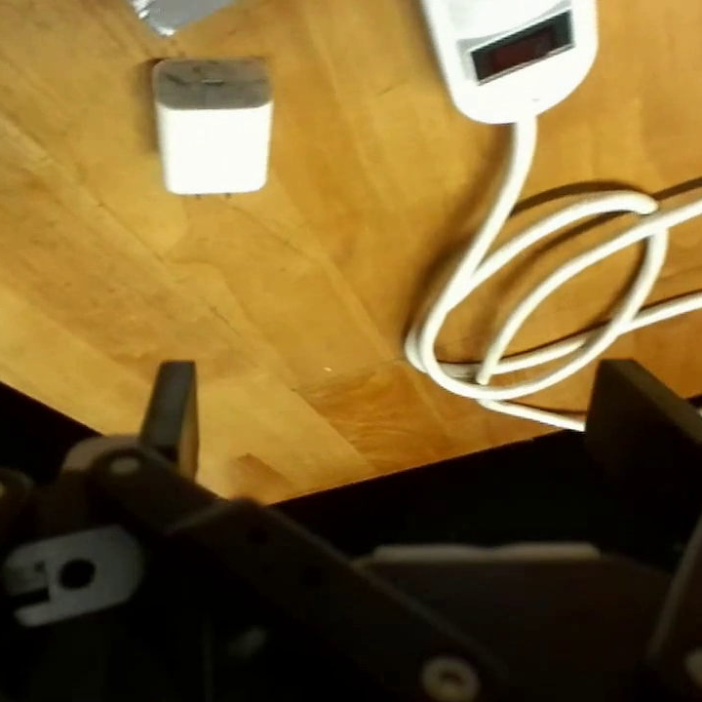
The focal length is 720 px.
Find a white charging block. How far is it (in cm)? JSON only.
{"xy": [515, 45], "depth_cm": 23.4}
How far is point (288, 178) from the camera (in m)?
0.321
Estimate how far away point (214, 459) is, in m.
0.601
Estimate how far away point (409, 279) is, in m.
0.400
